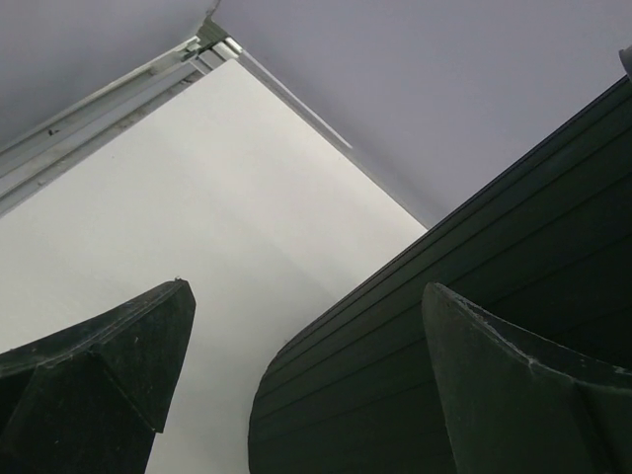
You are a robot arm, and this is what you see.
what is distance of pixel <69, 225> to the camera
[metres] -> 0.270 metres.
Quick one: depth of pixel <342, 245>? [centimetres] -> 40.8 centimetres.
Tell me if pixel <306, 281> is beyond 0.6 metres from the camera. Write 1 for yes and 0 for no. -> 0
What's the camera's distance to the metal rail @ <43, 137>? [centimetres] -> 32.0 centimetres.
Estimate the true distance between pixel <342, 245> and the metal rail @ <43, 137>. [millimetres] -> 258 millimetres.
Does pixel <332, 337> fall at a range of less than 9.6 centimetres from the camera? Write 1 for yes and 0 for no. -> 0
